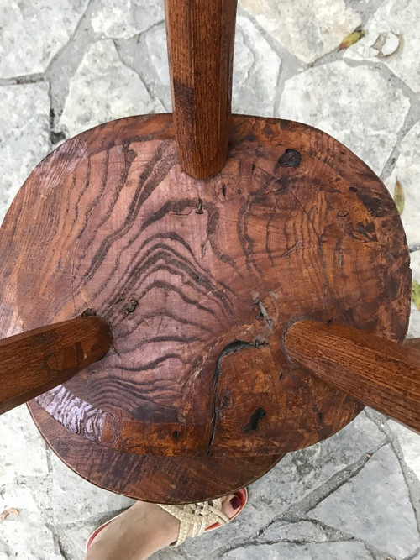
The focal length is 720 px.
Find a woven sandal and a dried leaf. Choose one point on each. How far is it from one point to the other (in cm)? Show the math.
Woven sandal: at (190, 518), depth: about 96.3 cm
Dried leaf: at (399, 196), depth: about 97.0 cm
Gap across the image: about 51.6 cm
Depth gap = 97.0 - 96.3 = 0.7 cm
Straight-line distance = sqrt(gap across the image^2 + depth gap^2) = sqrt(51.6^2 + 0.7^2) = 51.6 cm
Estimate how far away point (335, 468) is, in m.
0.990
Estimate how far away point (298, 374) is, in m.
0.650
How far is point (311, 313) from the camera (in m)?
0.650
